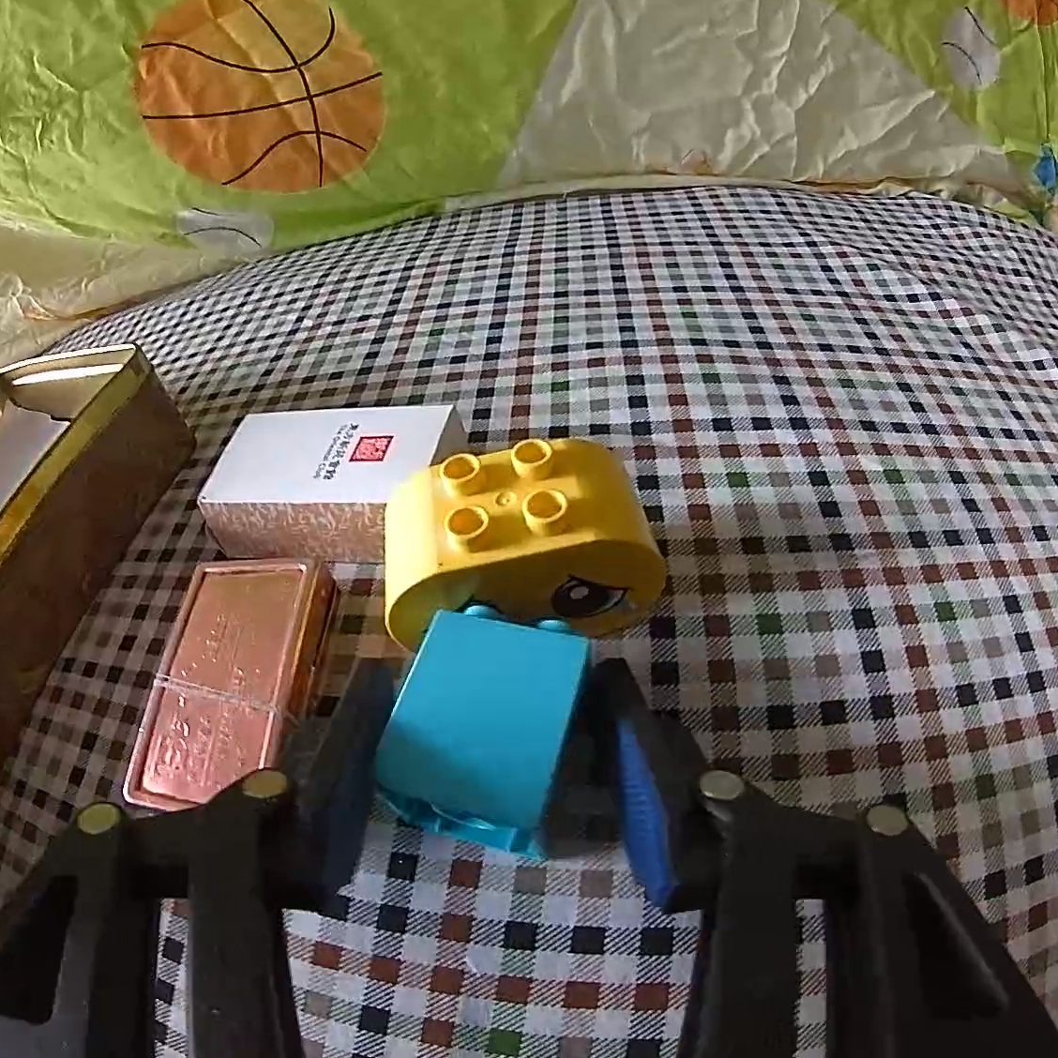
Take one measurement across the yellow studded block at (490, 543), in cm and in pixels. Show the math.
Real span ≈ 5.7 cm
Endpoints: (383, 551), (652, 532)
Span in pixels = sqrt((652 - 383)^2 + (551 - 532)^2) = 270 px
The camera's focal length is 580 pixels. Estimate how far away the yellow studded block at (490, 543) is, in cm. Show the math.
Distance from the camera = focal length * real span / span in pixels = 580 * 5.7 / 270 = 12.2 cm
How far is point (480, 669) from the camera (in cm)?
10.5
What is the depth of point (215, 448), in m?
0.220
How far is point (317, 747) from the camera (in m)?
0.088
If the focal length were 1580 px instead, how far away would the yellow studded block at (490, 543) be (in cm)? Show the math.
Distance from the camera = focal length * real span / span in pixels = 1580 * 5.7 / 270 = 33.4 cm
